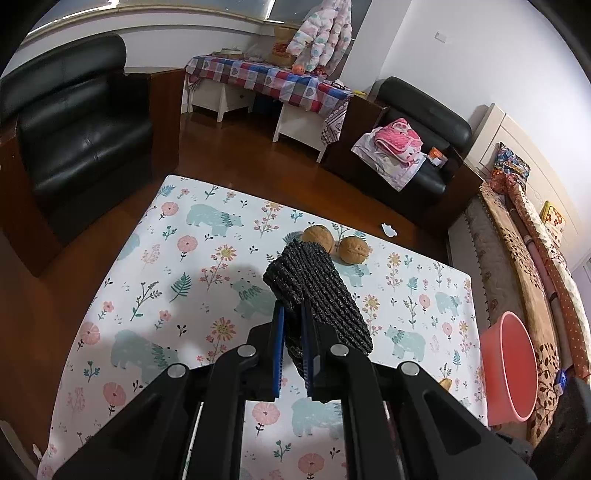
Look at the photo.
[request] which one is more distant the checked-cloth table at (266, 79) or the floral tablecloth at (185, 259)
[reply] checked-cloth table
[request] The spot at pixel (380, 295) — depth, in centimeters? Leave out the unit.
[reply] 26.0
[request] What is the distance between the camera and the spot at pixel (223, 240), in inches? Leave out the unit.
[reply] 9.6
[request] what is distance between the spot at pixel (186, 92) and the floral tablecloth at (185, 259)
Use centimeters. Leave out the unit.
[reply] 194.2
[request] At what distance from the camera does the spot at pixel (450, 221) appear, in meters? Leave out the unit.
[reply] 1.175
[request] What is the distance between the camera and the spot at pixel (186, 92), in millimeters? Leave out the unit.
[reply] 1396
